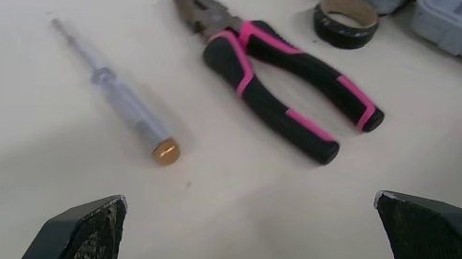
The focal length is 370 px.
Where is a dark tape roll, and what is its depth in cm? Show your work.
Pixel: (341, 35)
Edge pixels: (314, 21), (378, 21)
Size in the image = 378 - 314 = 64 px
Physical size ≈ 3.9 cm
Depth = focal length · physical size / size in the image = 370 · 3.9 / 64 = 22.5 cm
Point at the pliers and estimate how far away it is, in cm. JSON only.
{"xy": [230, 37], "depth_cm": 20.5}
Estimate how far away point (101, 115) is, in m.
0.178
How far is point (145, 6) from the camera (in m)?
0.232
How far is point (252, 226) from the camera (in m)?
0.153
